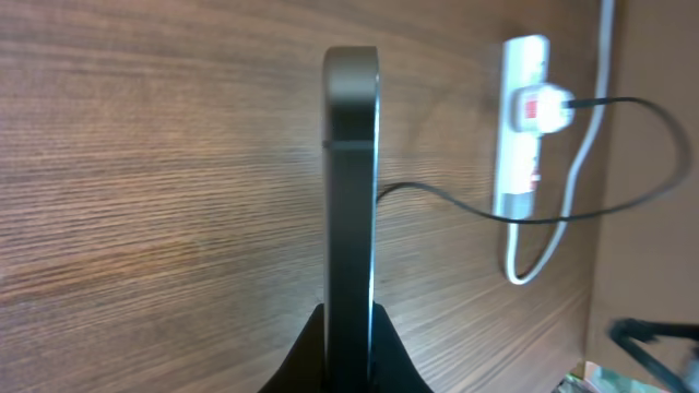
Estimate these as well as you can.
viewer distance to the socket at (522,120)	37.3 cm.
the spot at pixel (274,224) compared to the spot at pixel (475,27), nearer	The spot at pixel (274,224).
distance the spot at pixel (509,54) to the socket at (522,120)	8.1 cm.
